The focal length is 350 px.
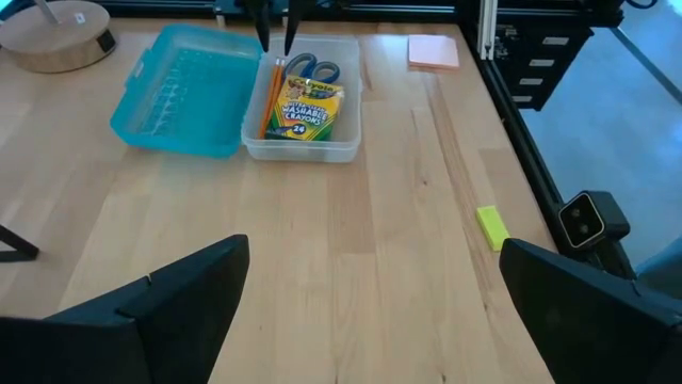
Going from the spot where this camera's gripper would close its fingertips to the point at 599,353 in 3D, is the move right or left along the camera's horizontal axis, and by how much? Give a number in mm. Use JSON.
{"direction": "right", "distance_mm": 43}

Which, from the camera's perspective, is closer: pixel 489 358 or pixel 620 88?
pixel 489 358

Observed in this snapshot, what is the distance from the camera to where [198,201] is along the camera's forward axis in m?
0.364

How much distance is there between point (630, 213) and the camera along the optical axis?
1374 mm

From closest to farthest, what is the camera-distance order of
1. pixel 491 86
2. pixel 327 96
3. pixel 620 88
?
pixel 327 96 → pixel 491 86 → pixel 620 88

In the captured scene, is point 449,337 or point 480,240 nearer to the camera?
point 449,337

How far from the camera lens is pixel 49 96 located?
448 millimetres

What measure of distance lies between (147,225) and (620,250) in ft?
1.460

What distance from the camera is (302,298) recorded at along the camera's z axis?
0.309 meters

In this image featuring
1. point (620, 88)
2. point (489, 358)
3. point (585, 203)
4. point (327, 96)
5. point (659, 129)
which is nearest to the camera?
point (489, 358)

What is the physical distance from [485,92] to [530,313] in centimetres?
47.0

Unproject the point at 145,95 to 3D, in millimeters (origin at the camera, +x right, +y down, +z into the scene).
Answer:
(-239, -120, 412)

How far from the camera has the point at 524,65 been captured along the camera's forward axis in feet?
2.168

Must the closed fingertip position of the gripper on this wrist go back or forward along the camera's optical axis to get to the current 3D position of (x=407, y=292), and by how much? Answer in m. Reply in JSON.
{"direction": "forward", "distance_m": 0.207}

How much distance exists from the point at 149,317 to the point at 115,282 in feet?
1.004

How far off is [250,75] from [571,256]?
0.448m

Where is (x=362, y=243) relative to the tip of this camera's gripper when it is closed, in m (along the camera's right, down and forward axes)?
(0.009, 0.029, 0.235)

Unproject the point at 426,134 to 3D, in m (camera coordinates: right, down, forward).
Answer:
(0.105, -0.077, 0.439)

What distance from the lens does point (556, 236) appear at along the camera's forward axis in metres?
0.357

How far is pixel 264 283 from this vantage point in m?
0.316

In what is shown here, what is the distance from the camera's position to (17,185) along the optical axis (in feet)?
1.199

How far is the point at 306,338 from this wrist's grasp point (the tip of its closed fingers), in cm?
21.1

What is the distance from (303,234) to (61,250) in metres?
0.229

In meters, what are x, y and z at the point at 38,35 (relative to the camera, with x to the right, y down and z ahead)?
(-0.418, -0.218, 0.468)

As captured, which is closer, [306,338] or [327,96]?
[306,338]

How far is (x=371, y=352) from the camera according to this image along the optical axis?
28.5cm

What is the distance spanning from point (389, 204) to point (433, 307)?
116 millimetres
